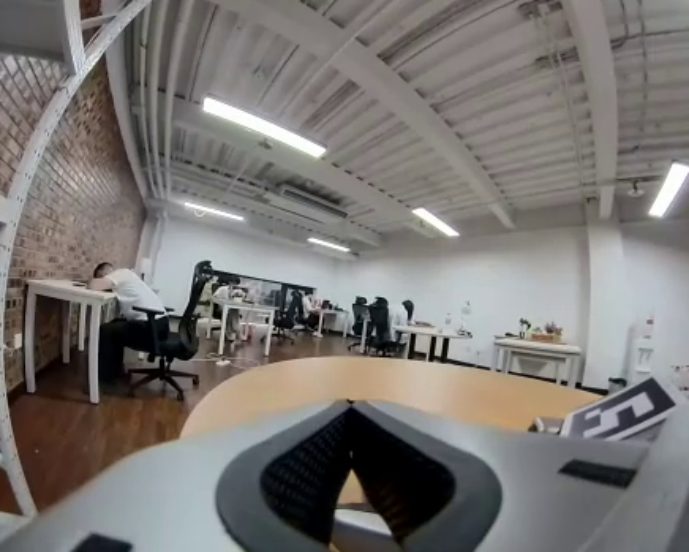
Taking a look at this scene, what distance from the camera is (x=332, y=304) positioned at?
17.427 ft

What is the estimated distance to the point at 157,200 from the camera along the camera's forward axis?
11.435 ft

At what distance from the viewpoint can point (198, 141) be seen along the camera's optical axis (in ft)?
8.85

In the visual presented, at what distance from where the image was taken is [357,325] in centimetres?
454.4

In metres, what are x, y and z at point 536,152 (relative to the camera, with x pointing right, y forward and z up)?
(2.184, 2.126, 1.421)

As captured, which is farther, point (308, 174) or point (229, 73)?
point (308, 174)

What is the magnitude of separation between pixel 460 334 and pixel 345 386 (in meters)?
2.26

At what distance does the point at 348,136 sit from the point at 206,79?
161.7 cm

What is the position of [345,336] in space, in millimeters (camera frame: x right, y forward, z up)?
(23, 5305, -1370)

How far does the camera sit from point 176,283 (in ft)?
12.44

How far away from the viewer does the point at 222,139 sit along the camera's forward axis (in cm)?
228.1

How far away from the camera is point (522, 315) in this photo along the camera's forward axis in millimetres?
3322

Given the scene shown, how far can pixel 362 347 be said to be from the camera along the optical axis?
4.16 metres

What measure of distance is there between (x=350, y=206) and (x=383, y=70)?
2886 millimetres

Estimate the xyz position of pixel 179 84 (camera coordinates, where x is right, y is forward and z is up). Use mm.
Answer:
(-1638, 1727, 1947)

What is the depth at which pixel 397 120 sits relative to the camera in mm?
2184

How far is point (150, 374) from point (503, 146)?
409.4 centimetres

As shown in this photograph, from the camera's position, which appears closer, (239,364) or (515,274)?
(239,364)

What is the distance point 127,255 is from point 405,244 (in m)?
5.25

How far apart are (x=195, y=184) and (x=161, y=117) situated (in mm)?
1470

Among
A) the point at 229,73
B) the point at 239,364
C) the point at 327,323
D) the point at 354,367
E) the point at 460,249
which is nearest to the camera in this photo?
the point at 354,367

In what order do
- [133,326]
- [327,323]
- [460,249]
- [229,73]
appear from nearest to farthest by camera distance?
[133,326]
[229,73]
[460,249]
[327,323]
